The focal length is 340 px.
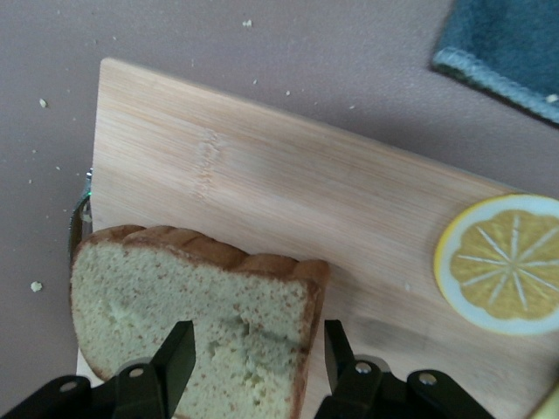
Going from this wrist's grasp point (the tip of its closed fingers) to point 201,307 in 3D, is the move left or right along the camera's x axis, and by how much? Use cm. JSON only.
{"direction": "left", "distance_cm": 2.9}

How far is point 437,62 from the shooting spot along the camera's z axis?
127 millimetres

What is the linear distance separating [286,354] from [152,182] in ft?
0.361

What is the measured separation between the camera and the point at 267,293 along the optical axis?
0.153 meters

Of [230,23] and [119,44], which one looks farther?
[119,44]

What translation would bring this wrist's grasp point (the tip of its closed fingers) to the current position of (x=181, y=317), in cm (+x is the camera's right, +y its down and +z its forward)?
(-4.1, -0.5, 0.9)

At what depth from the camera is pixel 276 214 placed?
0.525 ft

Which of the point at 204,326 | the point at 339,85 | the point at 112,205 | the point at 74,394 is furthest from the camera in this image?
the point at 112,205

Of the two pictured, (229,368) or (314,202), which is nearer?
(314,202)

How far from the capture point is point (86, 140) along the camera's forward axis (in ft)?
0.656

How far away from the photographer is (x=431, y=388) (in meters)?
0.099

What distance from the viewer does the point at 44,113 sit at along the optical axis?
204mm

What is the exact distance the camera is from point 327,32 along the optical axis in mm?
142

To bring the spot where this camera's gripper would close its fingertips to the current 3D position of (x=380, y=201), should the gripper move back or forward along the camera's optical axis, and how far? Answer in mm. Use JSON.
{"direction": "back", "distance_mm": 21}

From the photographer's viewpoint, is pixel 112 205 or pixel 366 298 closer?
pixel 366 298

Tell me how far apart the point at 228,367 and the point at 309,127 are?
0.413ft

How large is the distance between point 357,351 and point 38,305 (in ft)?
0.783

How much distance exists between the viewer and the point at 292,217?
15.8 cm

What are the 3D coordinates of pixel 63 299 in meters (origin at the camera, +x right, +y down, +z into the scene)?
(-0.159, 0.065, 0.243)

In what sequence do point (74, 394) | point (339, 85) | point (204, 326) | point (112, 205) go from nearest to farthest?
point (74, 394)
point (339, 85)
point (204, 326)
point (112, 205)

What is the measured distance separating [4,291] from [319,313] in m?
0.259

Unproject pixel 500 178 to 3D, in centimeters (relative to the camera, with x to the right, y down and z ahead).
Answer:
(8.8, -1.3, 13.5)

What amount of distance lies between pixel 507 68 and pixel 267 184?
10.4 centimetres

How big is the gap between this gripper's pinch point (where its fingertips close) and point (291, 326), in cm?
2.0

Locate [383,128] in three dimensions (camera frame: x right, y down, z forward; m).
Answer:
(0.044, -0.035, 0.145)

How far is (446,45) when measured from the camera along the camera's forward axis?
123 mm

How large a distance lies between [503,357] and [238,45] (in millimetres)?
181
